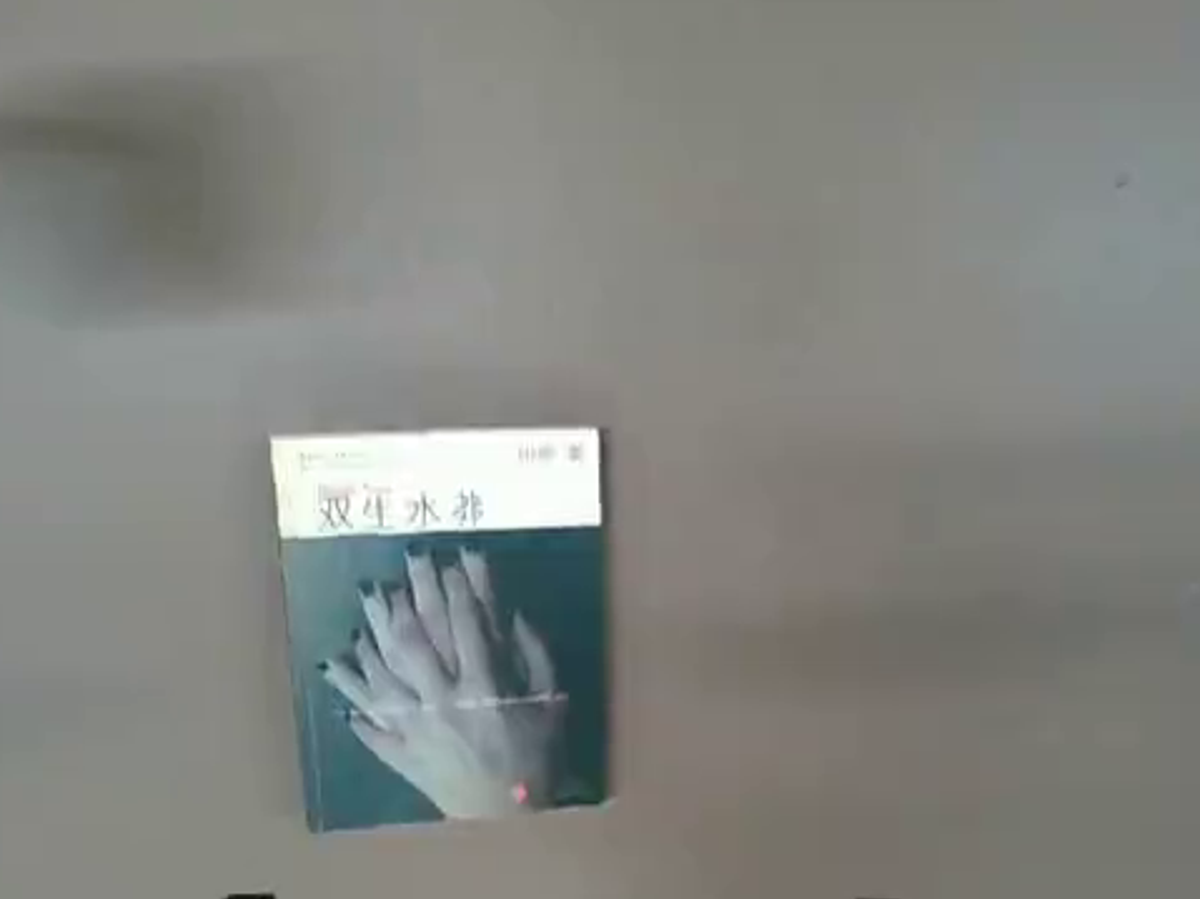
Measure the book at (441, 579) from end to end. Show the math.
Actual size ≈ 20.8 cm
Endpoints: (435, 432), (451, 818)
Apparent size = sqrt((451 - 435)^2 + (818 - 432)^2) = 386 px
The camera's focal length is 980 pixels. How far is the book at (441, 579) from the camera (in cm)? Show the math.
Depth = focal length * actual size / apparent size = 980 * 20.8 / 386 = 52.8 cm
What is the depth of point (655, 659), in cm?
54.0
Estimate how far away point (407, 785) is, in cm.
52.4
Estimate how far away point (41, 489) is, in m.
0.519
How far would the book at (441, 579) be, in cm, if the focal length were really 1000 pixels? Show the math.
Depth = focal length * actual size / apparent size = 1000 * 20.8 / 386 = 53.9 cm
